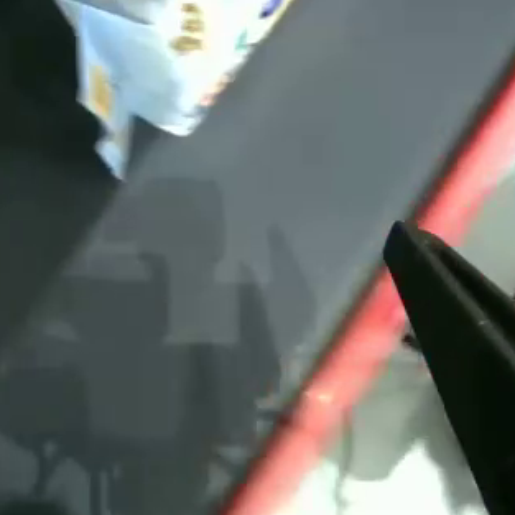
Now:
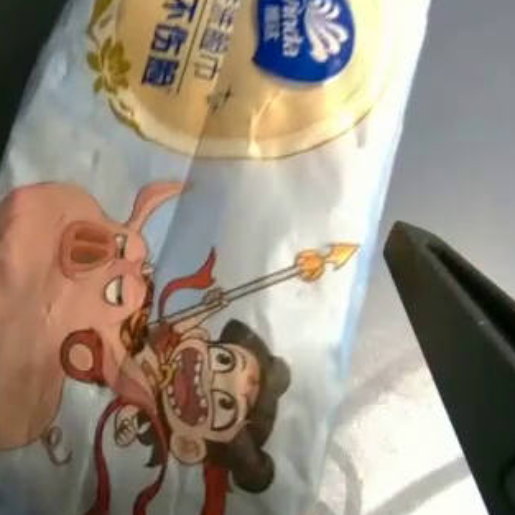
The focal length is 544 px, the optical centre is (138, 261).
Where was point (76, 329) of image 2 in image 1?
out of view
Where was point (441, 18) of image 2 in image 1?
out of view
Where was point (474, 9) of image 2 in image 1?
out of view
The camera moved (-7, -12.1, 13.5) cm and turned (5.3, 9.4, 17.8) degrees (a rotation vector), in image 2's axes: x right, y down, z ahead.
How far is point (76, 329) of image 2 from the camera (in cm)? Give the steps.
Match in image 1: out of view, so can't triangulate
Depth by eye ≈ 9.3 cm
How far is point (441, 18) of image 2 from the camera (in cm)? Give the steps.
Match in image 1: out of view, so can't triangulate
Depth by eye ≈ 18.9 cm
